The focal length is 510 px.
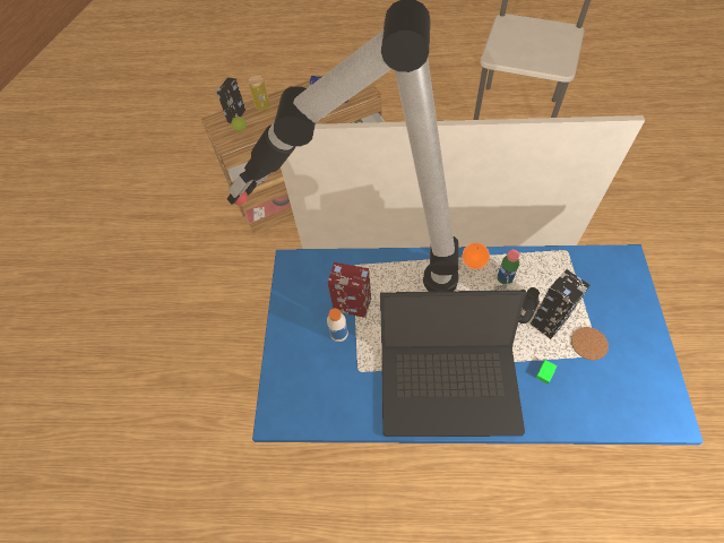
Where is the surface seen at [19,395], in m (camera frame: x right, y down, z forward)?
(-1.457, 0.527, 2.190)

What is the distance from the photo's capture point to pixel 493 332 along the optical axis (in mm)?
1288

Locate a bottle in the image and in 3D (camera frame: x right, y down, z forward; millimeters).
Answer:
[508, 267], at (389, -11, 1367)

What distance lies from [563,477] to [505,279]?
0.962 meters

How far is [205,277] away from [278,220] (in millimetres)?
451

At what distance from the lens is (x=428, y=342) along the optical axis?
1322mm

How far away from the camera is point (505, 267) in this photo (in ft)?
4.511

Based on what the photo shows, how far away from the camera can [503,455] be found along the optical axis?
196.5cm

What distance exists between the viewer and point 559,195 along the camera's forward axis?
69.55 inches

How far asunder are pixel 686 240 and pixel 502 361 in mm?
1649

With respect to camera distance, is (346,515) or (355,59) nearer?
(355,59)

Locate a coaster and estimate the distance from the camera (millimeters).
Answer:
(589, 343), 1333 millimeters

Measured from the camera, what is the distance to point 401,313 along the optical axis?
124.8 centimetres

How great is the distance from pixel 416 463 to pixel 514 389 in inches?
33.02

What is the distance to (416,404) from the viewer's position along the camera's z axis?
1.266 metres

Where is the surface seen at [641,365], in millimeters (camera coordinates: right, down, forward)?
(708, 239, 1300)

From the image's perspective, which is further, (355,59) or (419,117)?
(419,117)

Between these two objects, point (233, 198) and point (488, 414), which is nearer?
point (233, 198)

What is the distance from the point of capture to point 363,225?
6.360 feet
